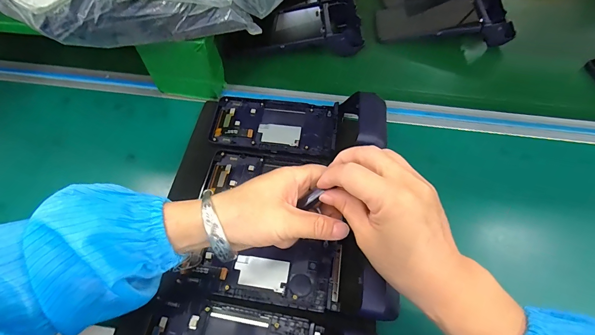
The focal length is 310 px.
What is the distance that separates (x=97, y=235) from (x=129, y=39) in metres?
0.232

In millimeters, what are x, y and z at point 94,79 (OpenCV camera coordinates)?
(-310, -134, 466)

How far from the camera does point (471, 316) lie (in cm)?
19.0

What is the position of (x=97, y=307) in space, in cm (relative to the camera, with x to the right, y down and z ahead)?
(-15.0, 10.5, 23.0)

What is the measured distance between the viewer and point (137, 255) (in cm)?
21.7

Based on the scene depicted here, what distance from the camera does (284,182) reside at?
249mm

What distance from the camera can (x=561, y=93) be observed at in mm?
503

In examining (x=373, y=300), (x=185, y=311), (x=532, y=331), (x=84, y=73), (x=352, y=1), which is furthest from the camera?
(x=352, y=1)

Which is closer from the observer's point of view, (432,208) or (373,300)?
(432,208)

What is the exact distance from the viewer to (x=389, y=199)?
0.651 feet

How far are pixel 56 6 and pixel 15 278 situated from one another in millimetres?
243

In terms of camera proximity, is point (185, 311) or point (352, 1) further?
point (352, 1)

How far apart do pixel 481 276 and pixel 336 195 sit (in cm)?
11.4

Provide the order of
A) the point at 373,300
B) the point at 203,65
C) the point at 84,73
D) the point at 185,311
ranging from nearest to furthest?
the point at 373,300
the point at 185,311
the point at 203,65
the point at 84,73

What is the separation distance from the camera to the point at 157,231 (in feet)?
0.719

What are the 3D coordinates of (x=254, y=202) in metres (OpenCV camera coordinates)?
(-0.033, 0.027, 0.233)

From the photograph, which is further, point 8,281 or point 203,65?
point 203,65

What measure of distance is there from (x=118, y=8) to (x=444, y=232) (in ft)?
1.158

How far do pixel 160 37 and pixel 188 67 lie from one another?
0.063 m

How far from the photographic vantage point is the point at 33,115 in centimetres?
45.2

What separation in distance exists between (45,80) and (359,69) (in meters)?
0.498

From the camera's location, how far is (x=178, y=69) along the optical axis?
0.403 metres

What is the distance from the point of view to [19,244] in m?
0.197
